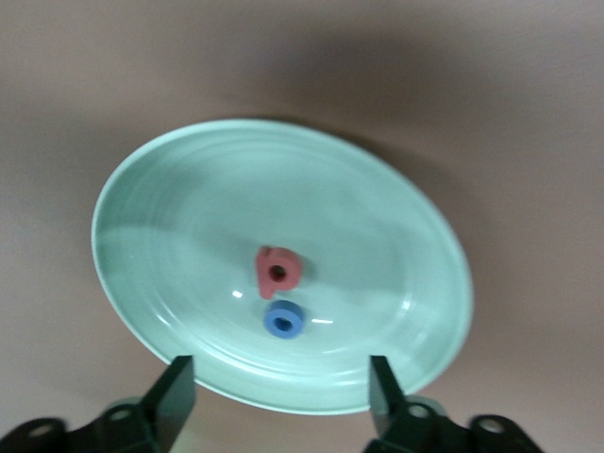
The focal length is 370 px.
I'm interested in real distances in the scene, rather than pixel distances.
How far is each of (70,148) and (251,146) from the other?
10.3cm

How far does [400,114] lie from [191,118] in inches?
3.67

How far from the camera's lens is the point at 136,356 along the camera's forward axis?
28.6 centimetres

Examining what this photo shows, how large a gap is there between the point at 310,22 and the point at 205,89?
0.175 feet

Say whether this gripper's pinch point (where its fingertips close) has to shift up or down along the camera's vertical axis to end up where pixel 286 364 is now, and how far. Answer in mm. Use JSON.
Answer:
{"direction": "down", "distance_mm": 26}

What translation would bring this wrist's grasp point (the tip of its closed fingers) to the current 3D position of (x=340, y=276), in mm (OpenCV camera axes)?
(29, -38, 32)

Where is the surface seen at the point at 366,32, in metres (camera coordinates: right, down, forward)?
(0.023, -0.074, 0.136)

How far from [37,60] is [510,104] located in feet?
0.672

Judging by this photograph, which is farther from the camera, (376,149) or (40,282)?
(40,282)

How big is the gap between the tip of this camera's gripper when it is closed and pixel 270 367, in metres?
0.086

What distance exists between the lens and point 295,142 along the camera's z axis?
15.5 centimetres

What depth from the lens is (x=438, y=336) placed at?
0.623ft

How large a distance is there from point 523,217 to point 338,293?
9.8 cm

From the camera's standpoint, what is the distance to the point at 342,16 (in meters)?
0.135

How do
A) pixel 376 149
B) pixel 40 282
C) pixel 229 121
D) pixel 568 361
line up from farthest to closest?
pixel 40 282, pixel 568 361, pixel 376 149, pixel 229 121

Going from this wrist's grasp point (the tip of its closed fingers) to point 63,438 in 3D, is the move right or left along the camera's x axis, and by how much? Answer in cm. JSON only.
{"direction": "left", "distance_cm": 5.7}

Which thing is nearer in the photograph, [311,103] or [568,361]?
[311,103]

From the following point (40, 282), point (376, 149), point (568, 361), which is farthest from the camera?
point (40, 282)

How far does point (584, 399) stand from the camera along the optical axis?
0.224 metres

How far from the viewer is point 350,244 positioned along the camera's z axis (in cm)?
18.3

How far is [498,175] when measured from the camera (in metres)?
0.157

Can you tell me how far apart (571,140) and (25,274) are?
32.8 centimetres

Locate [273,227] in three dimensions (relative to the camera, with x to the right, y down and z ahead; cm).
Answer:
(-1.6, -0.1, 18.7)

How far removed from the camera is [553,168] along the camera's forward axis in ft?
0.496

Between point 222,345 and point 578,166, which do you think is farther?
point 222,345

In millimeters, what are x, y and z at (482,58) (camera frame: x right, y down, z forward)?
(66, -64, 134)

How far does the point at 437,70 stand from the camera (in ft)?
0.455
